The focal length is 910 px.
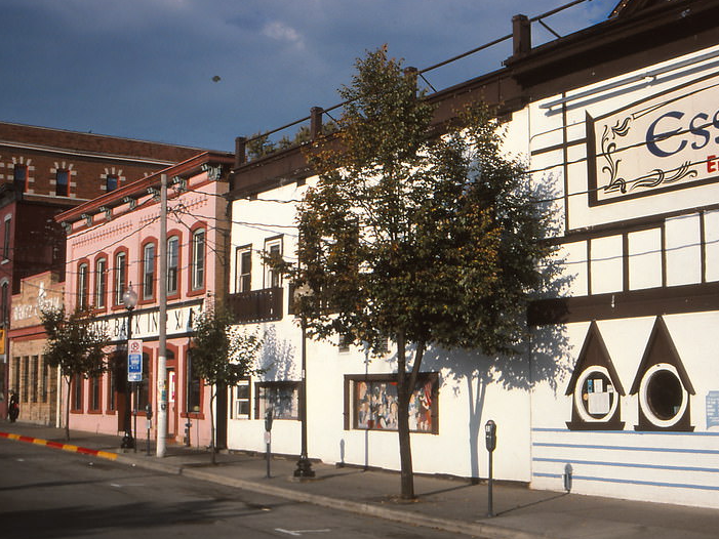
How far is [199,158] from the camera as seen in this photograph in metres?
30.0

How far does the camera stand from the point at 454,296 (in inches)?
603

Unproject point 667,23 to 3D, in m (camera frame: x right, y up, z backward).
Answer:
(5.34, 4.28, -15.73)

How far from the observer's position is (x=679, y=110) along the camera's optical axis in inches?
615

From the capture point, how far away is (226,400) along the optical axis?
28.0 metres

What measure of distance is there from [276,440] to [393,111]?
12.4 metres

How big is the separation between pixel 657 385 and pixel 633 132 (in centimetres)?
456

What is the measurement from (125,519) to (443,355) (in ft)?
27.0

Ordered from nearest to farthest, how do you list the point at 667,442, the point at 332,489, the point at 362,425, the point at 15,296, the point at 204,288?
the point at 667,442
the point at 332,489
the point at 362,425
the point at 204,288
the point at 15,296

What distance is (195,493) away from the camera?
1829 centimetres

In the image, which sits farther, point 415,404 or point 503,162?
point 415,404

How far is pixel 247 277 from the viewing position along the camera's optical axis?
2770 centimetres

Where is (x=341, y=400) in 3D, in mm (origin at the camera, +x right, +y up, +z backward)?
(-459, -3282, -22872)

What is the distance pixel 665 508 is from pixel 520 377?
426 cm

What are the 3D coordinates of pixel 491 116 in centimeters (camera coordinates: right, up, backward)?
(243, 281, -1675)

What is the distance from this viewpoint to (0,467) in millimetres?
22672

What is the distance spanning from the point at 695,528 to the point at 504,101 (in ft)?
31.3

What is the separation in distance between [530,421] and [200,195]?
15995mm

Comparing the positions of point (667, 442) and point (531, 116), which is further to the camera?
point (531, 116)

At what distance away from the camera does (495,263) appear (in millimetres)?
15691

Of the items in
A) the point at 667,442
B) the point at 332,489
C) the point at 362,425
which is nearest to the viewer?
the point at 667,442

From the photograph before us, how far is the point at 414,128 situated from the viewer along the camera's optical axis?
16271 mm

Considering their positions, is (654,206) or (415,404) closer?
(654,206)
